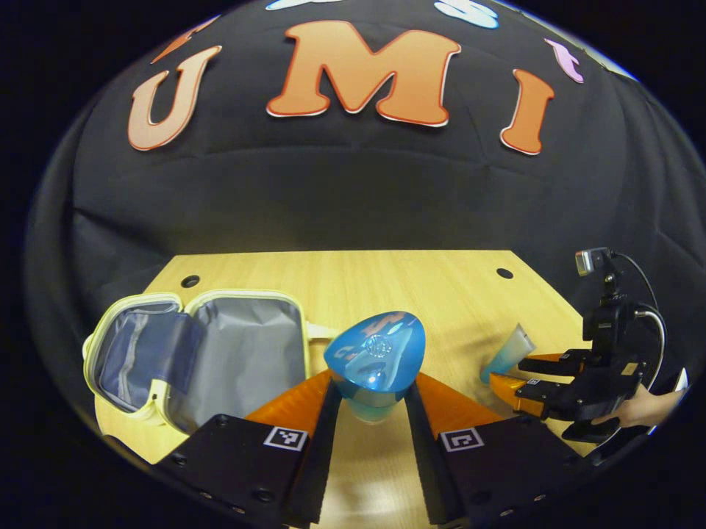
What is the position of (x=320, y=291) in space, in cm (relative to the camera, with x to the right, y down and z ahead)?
(-7.0, 6.5, 49.6)

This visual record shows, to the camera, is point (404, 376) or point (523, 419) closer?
point (523, 419)

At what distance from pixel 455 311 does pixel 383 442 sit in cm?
32.8

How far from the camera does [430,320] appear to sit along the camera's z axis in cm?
42.6

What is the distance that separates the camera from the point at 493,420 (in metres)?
0.06

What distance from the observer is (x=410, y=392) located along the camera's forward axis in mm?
109

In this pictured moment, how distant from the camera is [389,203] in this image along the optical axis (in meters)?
0.53

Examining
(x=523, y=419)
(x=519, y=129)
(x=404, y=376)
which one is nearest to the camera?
(x=523, y=419)

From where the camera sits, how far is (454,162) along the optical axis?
17.21 inches

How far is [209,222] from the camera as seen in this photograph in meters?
0.53

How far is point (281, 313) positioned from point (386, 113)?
0.47 metres

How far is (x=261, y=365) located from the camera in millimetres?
317

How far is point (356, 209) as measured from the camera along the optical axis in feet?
1.79

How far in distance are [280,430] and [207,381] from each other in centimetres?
32.1

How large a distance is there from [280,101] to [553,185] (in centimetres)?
70.8

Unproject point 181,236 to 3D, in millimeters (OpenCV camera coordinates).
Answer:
(-500, -94, 546)

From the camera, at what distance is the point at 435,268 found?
0.58m

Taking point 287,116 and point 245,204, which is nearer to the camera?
point 287,116

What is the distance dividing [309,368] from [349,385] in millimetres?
216

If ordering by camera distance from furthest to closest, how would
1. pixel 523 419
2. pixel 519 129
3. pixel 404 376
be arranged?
pixel 519 129 → pixel 404 376 → pixel 523 419

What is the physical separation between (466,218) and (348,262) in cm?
33.8

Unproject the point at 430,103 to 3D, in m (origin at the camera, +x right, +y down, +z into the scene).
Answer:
(0.144, -0.368, 0.345)

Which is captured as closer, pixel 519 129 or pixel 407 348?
pixel 407 348
